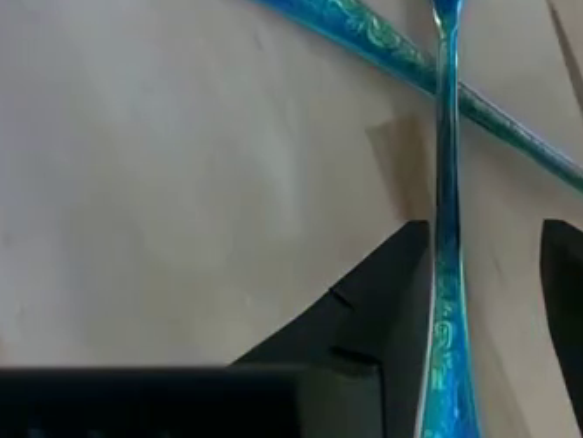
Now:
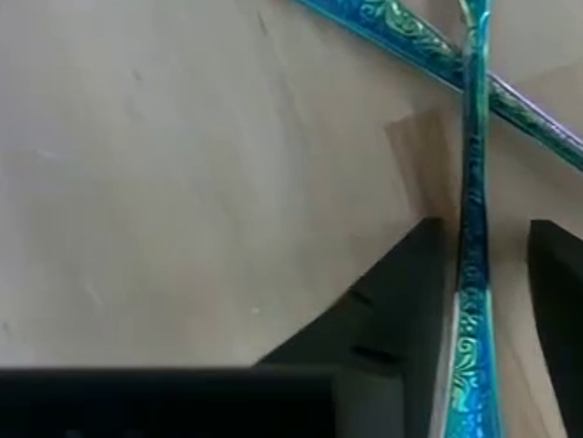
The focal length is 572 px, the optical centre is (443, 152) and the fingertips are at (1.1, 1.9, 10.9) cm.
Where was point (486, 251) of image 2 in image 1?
[459, 240]
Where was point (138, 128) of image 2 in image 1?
[146, 132]
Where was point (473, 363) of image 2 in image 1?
[449, 346]
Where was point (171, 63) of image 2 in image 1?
[176, 73]
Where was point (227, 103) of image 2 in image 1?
[227, 110]
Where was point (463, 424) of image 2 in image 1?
[441, 403]
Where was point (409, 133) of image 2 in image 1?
[389, 136]
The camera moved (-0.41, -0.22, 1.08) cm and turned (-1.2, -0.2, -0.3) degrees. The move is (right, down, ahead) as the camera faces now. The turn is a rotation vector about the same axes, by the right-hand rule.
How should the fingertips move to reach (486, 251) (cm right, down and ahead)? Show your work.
In image 1: (459, 240)
Lens distortion: small
With the camera's turn undone = (459, 240) rotated by (1.2, 0.2, 0.3) degrees = (461, 228)
Shift in x = 461 − 486 = -25 px
Pixels from centre = 461 − 443 = 18 px
Depth = (focal length × move right − pixels from centre × move ahead) / shift = (572 × (-0.41) − 18 × 1.08) / (-25) = (-234.52 − 19.44) / (-25) = -253.96 / (-25) = 10.2 cm
Right of the camera = (x − centre x) × depth / focal length = (486 − 443) × 10.2 / 572 = 0.8 cm
Down from the camera = (y − centre y) × depth / focal length = (251 − 152) × 10.2 / 572 = 1.8 cm
From the fingertips = (right, down, depth) − fingertips = (0.8, 1.8, 10.2) − (1.1, 1.9, 10.9) = (-0.3, -0.1, -0.7) cm
Between the fingers? yes
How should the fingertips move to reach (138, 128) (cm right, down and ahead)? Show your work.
In image 1: (146, 132)
Lens distortion: small, but there's too little parallax to triangulate reliably
Estimated depth ≈ 10.1 cm
Right of the camera = (x − centre x) × depth / focal length = (138 − 443) × 10.1 / 572 = -5.4 cm
Down from the camera = (y − centre y) × depth / focal length = (128 − 152) × 10.1 / 572 = -0.4 cm
From the fingertips = (right, down, depth) − fingertips = (-5.4, -0.4, 10.1) − (1.1, 1.9, 10.9) = (-6.5, -2.3, -0.8) cm
Between the fingers? no
